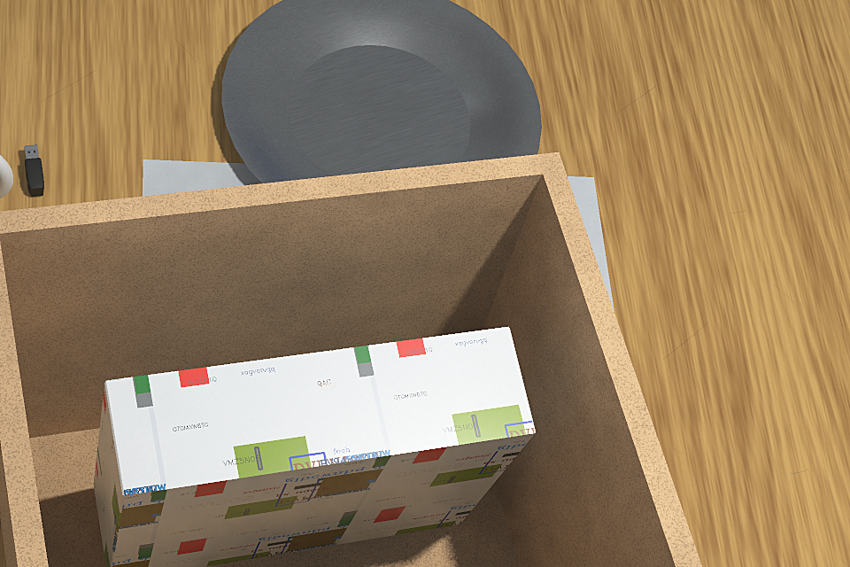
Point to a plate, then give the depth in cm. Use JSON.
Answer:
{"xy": [374, 89], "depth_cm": 118.5}

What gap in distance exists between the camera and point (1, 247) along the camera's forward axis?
2.734ft

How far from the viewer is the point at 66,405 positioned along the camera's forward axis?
3.228 ft

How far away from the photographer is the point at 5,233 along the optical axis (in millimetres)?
824

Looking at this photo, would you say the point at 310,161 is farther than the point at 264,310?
Yes

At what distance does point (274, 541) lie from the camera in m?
0.964

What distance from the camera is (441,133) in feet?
3.853

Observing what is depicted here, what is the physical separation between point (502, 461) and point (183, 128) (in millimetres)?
366

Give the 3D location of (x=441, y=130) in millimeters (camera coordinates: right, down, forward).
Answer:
(11, -103, 1176)

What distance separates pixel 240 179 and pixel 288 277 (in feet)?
0.732

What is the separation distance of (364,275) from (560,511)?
16.5 centimetres

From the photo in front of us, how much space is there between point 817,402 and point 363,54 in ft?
1.266

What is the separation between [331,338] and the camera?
3.259 ft

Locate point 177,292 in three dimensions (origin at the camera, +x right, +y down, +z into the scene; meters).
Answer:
(-0.129, 0.005, 0.909)

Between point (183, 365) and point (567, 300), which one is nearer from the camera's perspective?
point (567, 300)

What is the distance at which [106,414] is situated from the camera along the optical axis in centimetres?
84.7

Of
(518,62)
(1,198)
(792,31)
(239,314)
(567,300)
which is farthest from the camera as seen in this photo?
(792,31)

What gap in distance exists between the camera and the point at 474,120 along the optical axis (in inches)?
46.61
